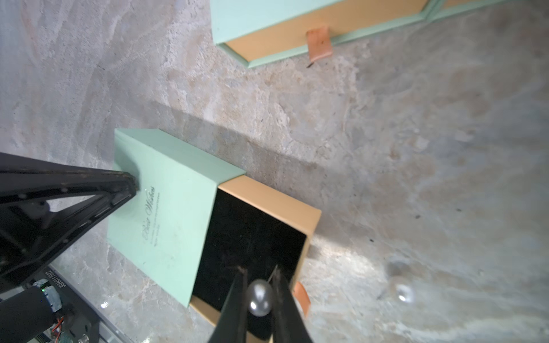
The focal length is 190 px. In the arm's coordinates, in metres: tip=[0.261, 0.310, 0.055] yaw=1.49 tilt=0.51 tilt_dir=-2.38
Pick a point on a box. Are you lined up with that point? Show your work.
Box: pixel (203, 222)
Where the gripper would land: (270, 270)
Gap right in the image ≈ -0.042 m
Gap up in the image ≈ 0.020 m
Image right, in the arm's axes = (cos(yaw), sin(yaw)) = (cos(1.49), sin(1.49)) = (0.081, 0.997)
Image up, in the arm's axes = (-sin(yaw), cos(yaw)) = (-0.997, 0.081)
Move = gap right × image right + gap up × image up = -0.042 × (0.081, 0.997) + 0.020 × (-0.997, 0.081) = (-0.023, -0.040) m
Goal = tip + move = (0.261, 0.310) + (-0.023, -0.040) = (0.238, 0.270) m
Distance to move = √((-0.023)² + (-0.040)²) = 0.046 m
Lined up (within 0.02 m)? 0.046 ≥ 0.02, so no
